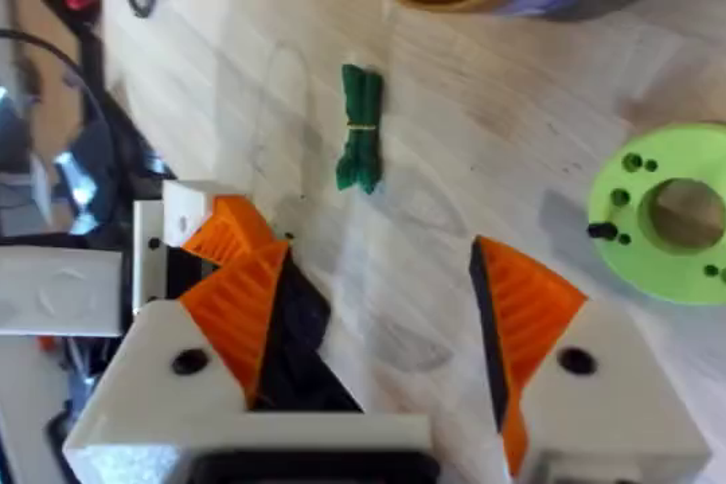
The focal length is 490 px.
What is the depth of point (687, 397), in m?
0.264
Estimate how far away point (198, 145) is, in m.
0.645
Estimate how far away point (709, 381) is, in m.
0.255
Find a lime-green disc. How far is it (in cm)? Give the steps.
Pixel: (717, 155)
Opposite edges: (691, 124), (691, 303)
Apparent span = 303 - 124 = 179 px
Real span ≈ 8.5 cm
Distance = focal length * real span / apparent span = 490 * 8.5 / 179 = 23.3 cm
